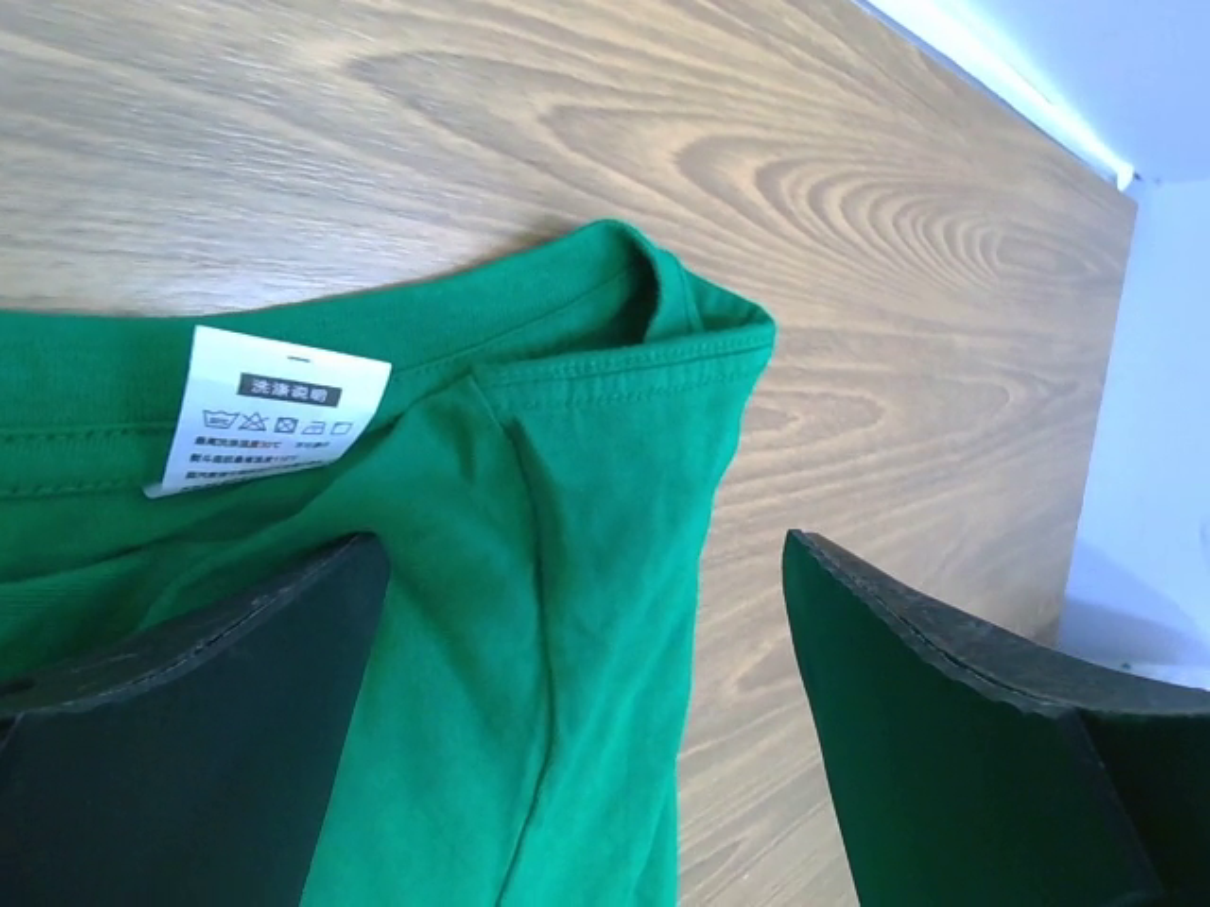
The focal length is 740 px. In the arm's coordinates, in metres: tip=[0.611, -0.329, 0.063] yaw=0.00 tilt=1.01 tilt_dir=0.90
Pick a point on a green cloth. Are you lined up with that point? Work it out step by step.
Green cloth: pixel (535, 467)
Spot straight below the gripper: (513, 525)
Error right in the picture ≈ 0.004 m
Error up in the picture ≈ 0.013 m
Picture right, in the arm's axes = (cos(yaw), sin(yaw)) = (cos(0.00), sin(0.00)) = (1.000, 0.000)
Picture up, in the arm's axes = (-sin(yaw), cos(yaw)) = (0.000, 1.000)
Move = error right · picture right + error up · picture up = 0.004 · (1.000, 0.000) + 0.013 · (0.000, 1.000) = (0.004, 0.013) m
Target = tip + move = (0.611, -0.329) + (0.004, 0.013) = (0.615, -0.316) m
Distance to move = √(0.004² + 0.013²) = 0.014 m
Lined up (within 0.02 m)? 0.014 < 0.02, so yes
